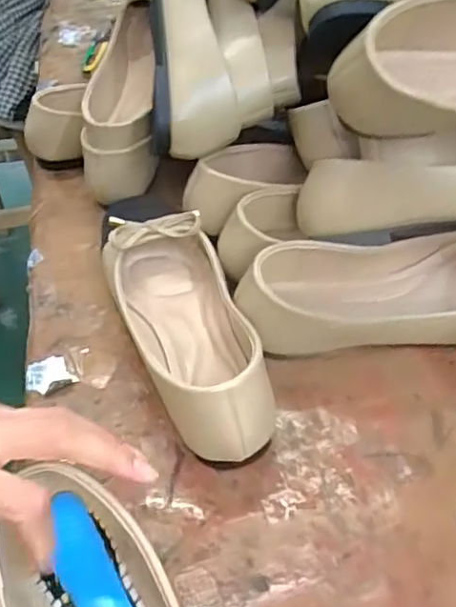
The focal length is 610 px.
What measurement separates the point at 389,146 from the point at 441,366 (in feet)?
0.48

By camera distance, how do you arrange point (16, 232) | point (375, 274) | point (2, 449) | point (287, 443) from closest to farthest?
1. point (2, 449)
2. point (287, 443)
3. point (375, 274)
4. point (16, 232)

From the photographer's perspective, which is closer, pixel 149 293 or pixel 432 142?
pixel 432 142

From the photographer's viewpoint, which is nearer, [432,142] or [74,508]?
[74,508]

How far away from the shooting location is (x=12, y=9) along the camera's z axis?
937 mm

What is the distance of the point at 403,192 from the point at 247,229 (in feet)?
0.34

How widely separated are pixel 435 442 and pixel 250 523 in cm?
12.1

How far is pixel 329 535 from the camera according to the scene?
1.141ft

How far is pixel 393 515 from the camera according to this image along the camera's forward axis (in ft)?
1.16

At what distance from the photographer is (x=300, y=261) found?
16.46 inches

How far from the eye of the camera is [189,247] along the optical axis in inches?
19.19

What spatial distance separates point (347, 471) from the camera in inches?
14.62

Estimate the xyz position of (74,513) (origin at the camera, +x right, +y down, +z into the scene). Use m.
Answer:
(-0.085, 0.115, 0.343)

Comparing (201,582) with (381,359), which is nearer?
(201,582)

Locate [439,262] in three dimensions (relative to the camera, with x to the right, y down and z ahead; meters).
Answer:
(0.151, -0.031, 0.456)

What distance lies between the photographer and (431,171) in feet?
1.29

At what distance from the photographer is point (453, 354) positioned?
0.42 meters

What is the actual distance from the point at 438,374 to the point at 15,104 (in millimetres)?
816

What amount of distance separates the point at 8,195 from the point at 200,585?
1562 millimetres

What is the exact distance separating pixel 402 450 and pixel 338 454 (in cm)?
3.7

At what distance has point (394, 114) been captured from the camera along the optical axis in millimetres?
355

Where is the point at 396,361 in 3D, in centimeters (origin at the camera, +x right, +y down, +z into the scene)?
(10.9, 3.7, 41.8)

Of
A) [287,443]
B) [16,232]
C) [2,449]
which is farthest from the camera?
[16,232]
